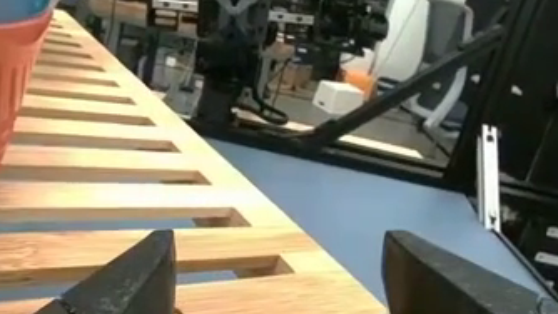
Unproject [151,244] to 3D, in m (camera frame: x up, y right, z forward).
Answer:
(-0.016, -0.023, 0.096)

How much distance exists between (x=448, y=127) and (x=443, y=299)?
356.3cm

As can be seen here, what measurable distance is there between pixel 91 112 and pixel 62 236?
0.327 feet

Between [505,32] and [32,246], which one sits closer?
[32,246]

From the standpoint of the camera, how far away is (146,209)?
6.12 inches

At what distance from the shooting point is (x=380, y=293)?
0.496m

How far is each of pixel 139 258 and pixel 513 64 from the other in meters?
0.789

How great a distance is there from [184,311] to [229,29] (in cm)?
47.5

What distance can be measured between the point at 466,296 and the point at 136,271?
4.9cm

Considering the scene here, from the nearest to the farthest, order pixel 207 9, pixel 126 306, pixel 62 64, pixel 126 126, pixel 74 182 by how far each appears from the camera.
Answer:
pixel 126 306, pixel 74 182, pixel 126 126, pixel 62 64, pixel 207 9

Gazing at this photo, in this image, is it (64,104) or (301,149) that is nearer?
(64,104)

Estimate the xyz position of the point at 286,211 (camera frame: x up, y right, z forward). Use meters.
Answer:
(-0.061, 0.007, 0.608)

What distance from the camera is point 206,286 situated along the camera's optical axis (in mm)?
129

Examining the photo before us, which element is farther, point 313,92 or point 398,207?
point 313,92

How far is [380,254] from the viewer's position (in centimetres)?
56.5

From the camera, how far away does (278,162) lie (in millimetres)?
752

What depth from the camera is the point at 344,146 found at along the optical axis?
2.803 ft

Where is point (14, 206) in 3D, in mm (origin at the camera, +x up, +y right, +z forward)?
(-13, -69, 135)

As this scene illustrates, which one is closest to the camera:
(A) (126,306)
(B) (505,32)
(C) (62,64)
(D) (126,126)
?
(A) (126,306)

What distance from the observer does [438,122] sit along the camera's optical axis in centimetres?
345.7

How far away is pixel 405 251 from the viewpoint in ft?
0.321

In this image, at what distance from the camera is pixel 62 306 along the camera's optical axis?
0.070 metres

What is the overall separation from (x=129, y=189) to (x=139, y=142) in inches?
1.72
